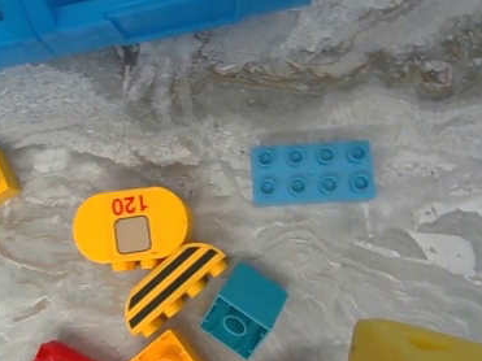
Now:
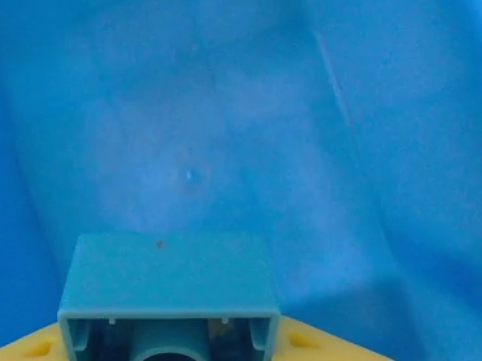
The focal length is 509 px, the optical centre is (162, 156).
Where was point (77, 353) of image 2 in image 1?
on the gripper
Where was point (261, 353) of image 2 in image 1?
on the gripper
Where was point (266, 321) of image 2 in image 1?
on the gripper
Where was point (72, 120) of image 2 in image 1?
out of view
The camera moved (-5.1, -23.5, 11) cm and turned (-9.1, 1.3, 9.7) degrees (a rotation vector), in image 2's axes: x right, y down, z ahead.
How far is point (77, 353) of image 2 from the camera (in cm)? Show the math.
Same point in image 1: it moves with the camera, so can't triangulate
Depth by eye ≈ 7.2 cm
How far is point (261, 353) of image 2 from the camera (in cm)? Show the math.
Same point in image 1: it moves with the camera, so can't triangulate
Depth by eye ≈ 7.3 cm
